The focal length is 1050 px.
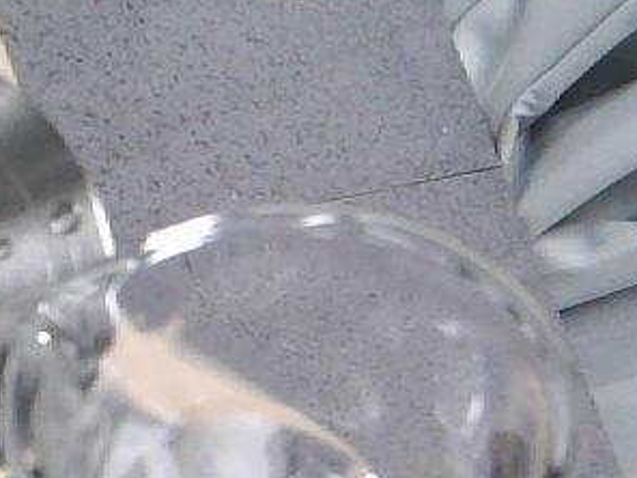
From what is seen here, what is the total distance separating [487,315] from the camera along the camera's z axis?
10.4 centimetres

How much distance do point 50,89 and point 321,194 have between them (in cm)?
13.7

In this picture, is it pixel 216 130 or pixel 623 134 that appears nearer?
pixel 216 130

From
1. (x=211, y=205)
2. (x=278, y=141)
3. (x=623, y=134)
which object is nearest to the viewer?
(x=211, y=205)

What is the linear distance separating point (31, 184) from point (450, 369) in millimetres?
53

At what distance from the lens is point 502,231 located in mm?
555

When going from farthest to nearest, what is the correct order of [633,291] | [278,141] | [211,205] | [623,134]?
1. [633,291]
2. [623,134]
3. [278,141]
4. [211,205]

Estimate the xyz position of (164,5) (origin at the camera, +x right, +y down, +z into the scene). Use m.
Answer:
(-0.060, -0.090, 0.406)

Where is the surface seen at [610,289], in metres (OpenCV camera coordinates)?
(0.153, 0.027, 0.559)

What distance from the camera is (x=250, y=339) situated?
0.12 m

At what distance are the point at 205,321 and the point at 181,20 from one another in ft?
1.04

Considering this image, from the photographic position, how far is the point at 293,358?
0.385 ft

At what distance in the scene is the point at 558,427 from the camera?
0.333 ft

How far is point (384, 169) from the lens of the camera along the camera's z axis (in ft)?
1.60

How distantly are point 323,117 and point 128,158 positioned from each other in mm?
125

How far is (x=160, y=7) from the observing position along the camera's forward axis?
0.40m

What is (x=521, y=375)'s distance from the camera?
101mm

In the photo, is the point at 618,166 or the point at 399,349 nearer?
the point at 399,349

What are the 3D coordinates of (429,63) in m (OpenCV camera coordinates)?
(0.058, -0.093, 0.557)

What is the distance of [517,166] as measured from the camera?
58.4 centimetres

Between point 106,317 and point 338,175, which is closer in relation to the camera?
point 106,317

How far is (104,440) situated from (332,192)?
344 millimetres

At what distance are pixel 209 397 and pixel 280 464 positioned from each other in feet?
0.05
